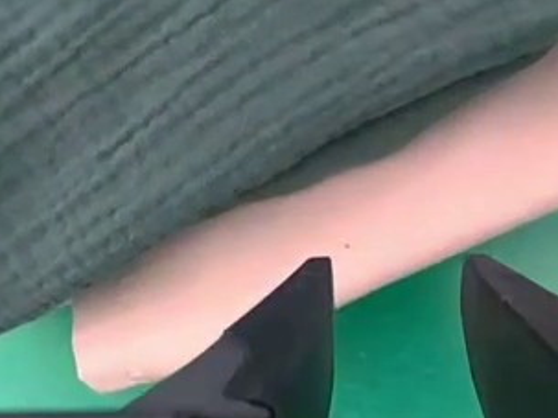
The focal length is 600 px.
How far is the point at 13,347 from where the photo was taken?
271 millimetres

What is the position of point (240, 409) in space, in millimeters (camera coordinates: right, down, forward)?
(-3, 18, 56)

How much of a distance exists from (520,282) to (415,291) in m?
0.154

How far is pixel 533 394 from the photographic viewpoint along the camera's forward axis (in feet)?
0.250

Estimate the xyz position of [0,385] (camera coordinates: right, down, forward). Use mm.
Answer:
(-116, 74, 270)

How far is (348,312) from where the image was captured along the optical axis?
0.244 metres

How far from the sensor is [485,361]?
0.094m

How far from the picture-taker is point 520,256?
231 millimetres

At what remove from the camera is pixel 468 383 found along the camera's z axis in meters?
0.230

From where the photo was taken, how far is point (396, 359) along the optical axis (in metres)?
0.237

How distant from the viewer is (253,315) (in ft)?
0.254

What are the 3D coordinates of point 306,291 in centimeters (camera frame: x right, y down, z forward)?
(0.4, 1.2, 8.6)

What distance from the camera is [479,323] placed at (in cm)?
9.5
